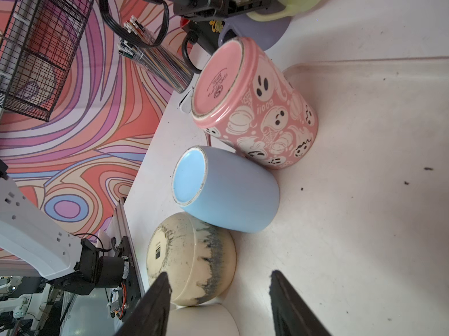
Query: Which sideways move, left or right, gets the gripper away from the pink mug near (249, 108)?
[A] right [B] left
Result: B
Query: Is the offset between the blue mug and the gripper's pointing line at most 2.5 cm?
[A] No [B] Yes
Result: B
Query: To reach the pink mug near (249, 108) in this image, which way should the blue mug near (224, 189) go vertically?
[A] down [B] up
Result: B
